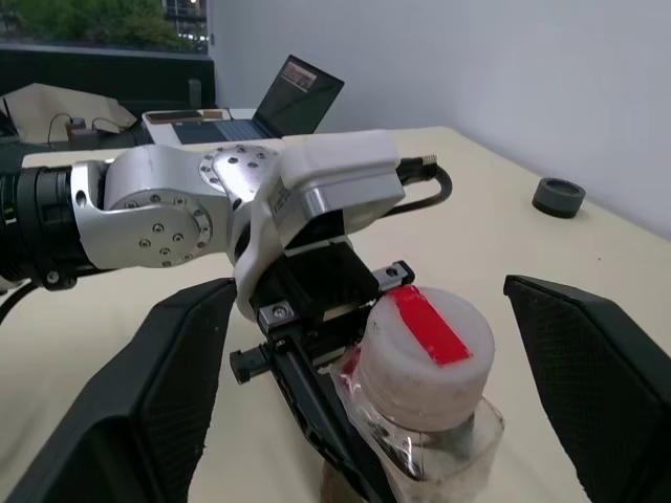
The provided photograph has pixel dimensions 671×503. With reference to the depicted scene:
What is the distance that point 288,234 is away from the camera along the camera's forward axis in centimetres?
16.2

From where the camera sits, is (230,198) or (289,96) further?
(289,96)

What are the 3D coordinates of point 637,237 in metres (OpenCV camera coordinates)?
(0.433, -0.022, 0.575)

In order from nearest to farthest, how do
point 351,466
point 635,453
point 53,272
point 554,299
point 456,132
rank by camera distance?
point 635,453, point 554,299, point 351,466, point 53,272, point 456,132

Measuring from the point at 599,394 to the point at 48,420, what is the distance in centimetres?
30.7

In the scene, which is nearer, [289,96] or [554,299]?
[554,299]

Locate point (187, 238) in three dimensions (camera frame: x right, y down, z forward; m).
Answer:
(-0.081, -0.008, 0.234)

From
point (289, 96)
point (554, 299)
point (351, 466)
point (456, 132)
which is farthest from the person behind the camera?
point (289, 96)

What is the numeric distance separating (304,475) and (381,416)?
0.144 meters

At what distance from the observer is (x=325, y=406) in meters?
0.145

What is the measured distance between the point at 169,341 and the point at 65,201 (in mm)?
184

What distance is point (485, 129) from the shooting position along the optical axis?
2.680 ft

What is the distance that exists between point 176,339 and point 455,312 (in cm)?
10.0

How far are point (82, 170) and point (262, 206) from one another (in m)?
0.118

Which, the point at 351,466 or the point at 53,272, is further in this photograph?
the point at 53,272

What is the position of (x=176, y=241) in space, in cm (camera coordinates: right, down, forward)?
(-8.6, -0.6, 23.3)

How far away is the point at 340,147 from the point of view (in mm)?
144

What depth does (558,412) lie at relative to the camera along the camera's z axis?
0.267 ft

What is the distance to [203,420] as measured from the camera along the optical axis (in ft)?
0.255

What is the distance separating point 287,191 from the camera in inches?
5.71

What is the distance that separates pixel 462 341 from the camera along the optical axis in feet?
0.434

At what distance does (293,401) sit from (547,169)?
2.351 ft

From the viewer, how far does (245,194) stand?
0.741 feet
